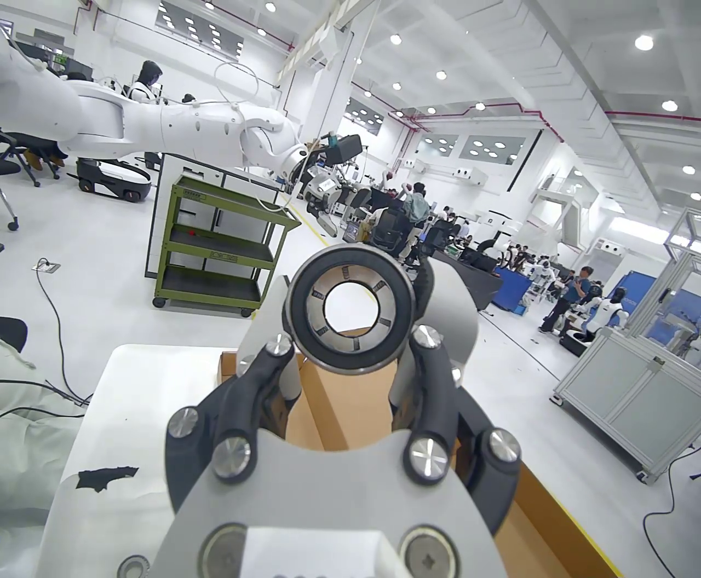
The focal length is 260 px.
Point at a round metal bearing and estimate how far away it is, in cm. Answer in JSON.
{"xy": [317, 336], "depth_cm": 10.3}
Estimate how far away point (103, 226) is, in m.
2.067
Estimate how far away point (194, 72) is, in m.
5.455
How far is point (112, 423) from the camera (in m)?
0.433
